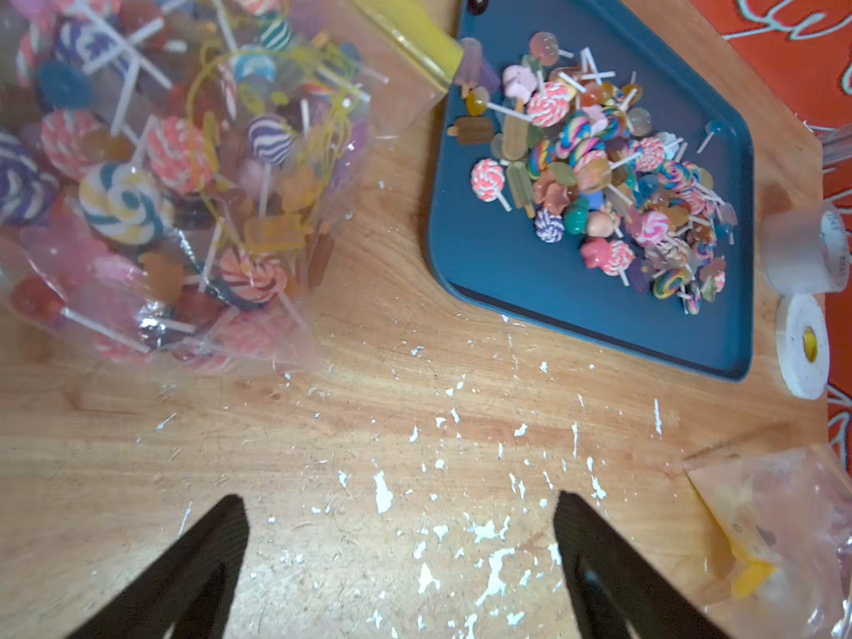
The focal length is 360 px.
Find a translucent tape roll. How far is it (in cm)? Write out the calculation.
Pixel: (804, 249)
Opposite edges: (798, 209), (811, 295)
Apparent size = √((811 - 798)² + (295 - 209)²) = 87 px
Actual size ≈ 9.1 cm
Distance from the camera = focal length × actual size / apparent size = 360 × 9.1 / 87 = 37.7 cm
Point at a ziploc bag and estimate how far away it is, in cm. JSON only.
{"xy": [129, 193], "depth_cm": 12.9}
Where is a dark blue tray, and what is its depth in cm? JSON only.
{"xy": [516, 265], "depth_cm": 24.3}
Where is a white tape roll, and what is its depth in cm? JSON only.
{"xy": [801, 345], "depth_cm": 42.2}
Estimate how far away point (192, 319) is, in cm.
13.7
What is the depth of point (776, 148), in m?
0.457
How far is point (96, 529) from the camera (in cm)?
14.1
